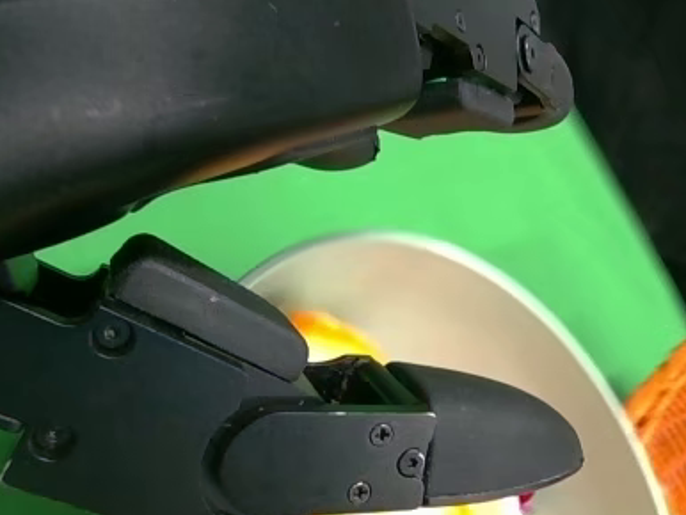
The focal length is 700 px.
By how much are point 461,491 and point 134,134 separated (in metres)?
0.063

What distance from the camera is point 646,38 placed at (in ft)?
2.481

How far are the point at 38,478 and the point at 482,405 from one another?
0.175ft

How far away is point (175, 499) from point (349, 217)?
0.936 ft

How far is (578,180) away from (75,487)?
50.5 centimetres

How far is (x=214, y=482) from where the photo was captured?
0.264ft

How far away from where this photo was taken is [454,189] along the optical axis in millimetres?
423

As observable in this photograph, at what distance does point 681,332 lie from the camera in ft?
1.685

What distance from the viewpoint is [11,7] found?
5.0 cm

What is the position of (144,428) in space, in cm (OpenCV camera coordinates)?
(-2.1, 1.8, 7.6)

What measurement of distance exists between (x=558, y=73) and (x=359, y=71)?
0.233ft

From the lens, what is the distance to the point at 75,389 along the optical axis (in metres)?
0.073

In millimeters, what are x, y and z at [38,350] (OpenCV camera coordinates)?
(-29, 9, 71)

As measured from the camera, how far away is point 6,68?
1.97 inches

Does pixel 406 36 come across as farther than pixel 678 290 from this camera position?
No

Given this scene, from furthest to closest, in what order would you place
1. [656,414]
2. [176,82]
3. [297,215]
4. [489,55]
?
[297,215]
[656,414]
[489,55]
[176,82]

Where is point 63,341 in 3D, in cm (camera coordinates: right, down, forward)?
(-2.7, 0.8, 7.1)

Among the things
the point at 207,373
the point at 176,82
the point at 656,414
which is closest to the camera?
the point at 176,82

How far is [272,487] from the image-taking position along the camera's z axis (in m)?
0.082

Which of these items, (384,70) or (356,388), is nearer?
(384,70)

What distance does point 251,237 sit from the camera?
0.318 meters

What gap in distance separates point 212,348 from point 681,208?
0.828 m

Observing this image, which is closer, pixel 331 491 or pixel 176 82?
pixel 176 82
